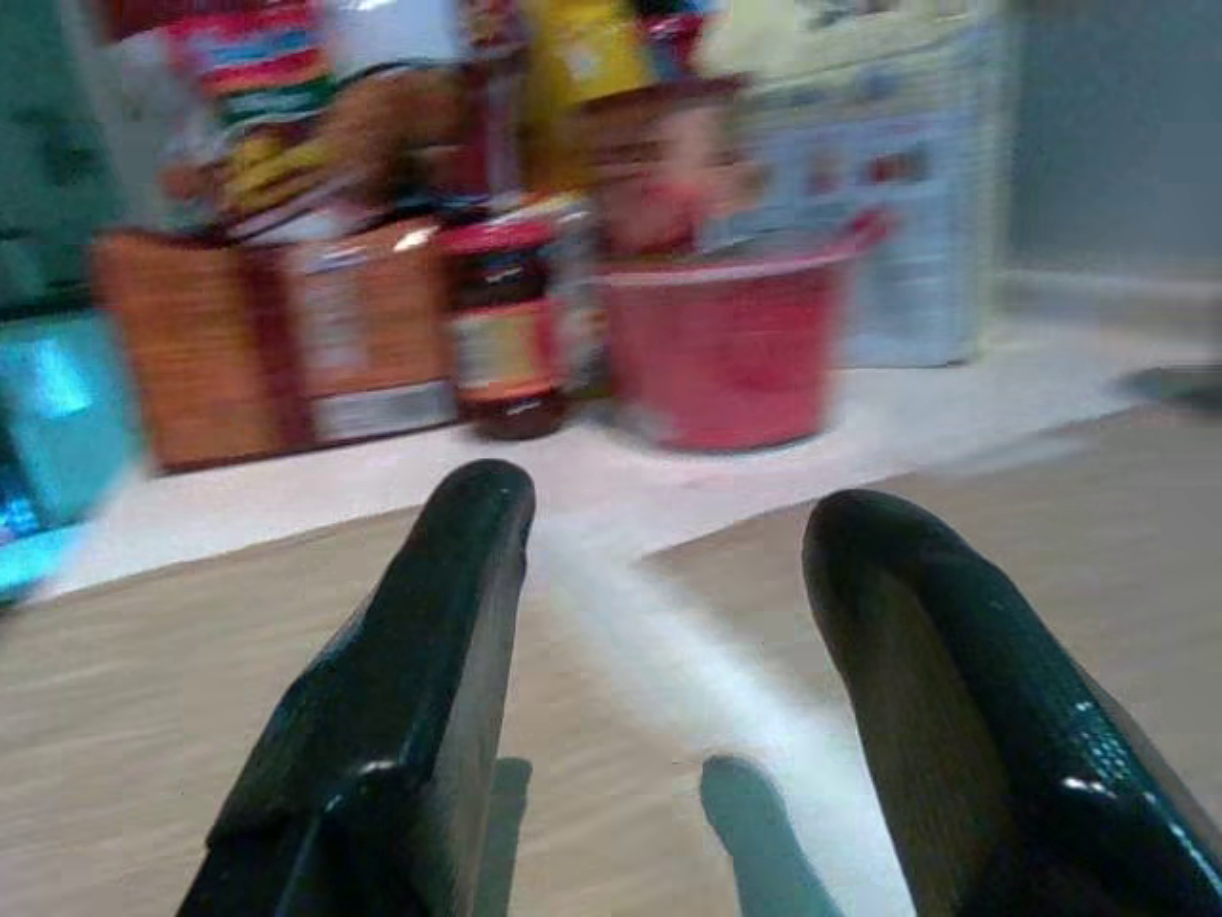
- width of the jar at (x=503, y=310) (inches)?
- The jar at (x=503, y=310) measures 2.1 inches across.
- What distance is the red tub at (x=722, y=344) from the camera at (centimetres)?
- Relative to the camera, the red tub at (x=722, y=344) sits at a depth of 32.9 centimetres.
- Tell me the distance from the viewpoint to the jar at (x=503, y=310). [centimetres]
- The jar at (x=503, y=310) sits 38.5 centimetres from the camera.
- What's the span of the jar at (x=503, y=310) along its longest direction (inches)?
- From one end to the other, the jar at (x=503, y=310) is roughly 4.2 inches.
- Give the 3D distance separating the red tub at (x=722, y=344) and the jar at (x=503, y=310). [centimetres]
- The distance separating the red tub at (x=722, y=344) and the jar at (x=503, y=310) is roughly 11.8 centimetres.
